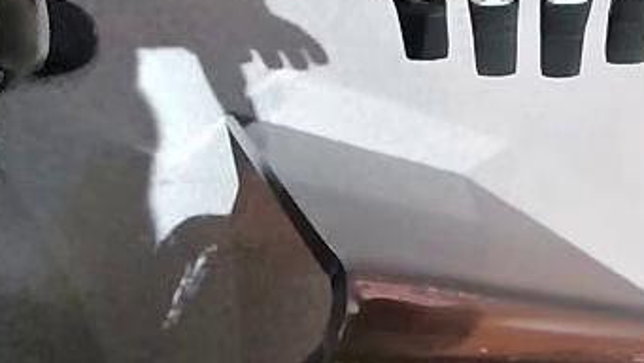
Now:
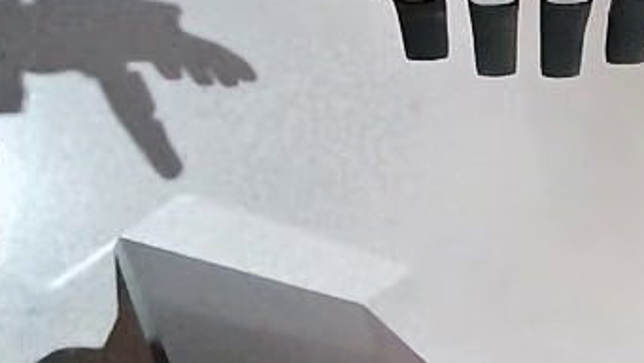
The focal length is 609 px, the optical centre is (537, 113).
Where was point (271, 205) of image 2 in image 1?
[365, 80]
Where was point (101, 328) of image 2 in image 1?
[225, 196]
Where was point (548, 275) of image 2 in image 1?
[642, 147]
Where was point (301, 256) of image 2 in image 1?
[399, 129]
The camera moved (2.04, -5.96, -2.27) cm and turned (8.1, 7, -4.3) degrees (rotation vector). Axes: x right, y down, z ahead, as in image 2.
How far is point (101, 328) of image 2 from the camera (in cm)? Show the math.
Match in image 1: (225, 196)
Lens distortion: small
Corrected for the turn = (225, 196) rotated by (-8.1, -7, 4.3) degrees = (104, 267)
Disparity in y = 267 − 328 = -61 px
Pixels from centre = 267 − 113 = 154 px
Depth = (focal length × move down − pixels from centre × move ahead) ÷ disparity = (609 × (-5.96) − 154 × (-2.27)) ÷ (-61) = (-3629.64 − (-349.58)) ÷ (-61) = -3280.06 ÷ (-61) = 53.8 cm
